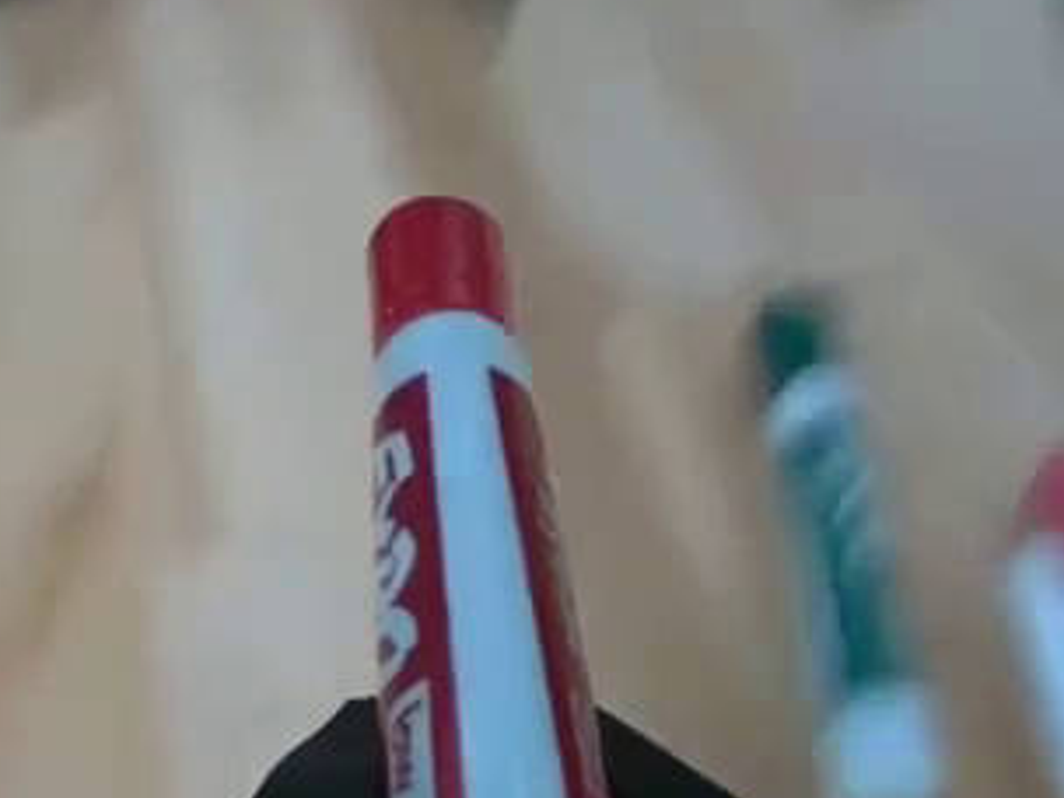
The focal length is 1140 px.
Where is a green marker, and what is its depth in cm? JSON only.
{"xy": [880, 761], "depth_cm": 20.1}
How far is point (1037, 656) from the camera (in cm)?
21.2
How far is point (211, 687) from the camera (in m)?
0.27
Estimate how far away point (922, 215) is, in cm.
28.1
